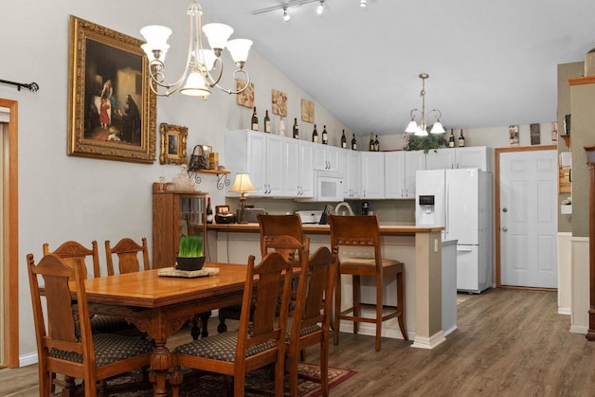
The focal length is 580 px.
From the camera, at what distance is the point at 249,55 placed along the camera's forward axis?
6788 millimetres

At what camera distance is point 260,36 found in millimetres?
6577

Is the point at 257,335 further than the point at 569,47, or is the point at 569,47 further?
the point at 569,47

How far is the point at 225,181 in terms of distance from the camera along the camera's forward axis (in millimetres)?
6422

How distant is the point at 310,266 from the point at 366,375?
121 cm

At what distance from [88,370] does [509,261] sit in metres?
7.08

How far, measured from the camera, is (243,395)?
277 centimetres

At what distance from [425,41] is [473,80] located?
1170 millimetres

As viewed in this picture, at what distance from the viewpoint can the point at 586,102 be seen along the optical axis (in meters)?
5.30

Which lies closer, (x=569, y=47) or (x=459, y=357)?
(x=459, y=357)

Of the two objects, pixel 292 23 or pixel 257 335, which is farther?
pixel 292 23

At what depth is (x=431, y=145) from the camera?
8.63m

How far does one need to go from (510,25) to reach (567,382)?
3.54m

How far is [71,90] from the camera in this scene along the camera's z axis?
15.5 ft

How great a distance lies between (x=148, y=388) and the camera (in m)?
3.45

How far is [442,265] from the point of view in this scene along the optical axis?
5222mm

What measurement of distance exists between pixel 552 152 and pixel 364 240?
4728 mm

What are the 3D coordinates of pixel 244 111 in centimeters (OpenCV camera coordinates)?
(-61, -101, 680)

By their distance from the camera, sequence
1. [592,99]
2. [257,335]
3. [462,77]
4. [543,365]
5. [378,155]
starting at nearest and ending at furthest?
[257,335], [543,365], [592,99], [462,77], [378,155]

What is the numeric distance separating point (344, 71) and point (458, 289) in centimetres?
332

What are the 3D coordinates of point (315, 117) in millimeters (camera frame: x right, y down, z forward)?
(260, -1131, 8205)

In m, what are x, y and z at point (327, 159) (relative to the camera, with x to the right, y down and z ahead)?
(0.41, -0.53, 7.96)

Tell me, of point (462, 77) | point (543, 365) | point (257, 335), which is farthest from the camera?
point (462, 77)
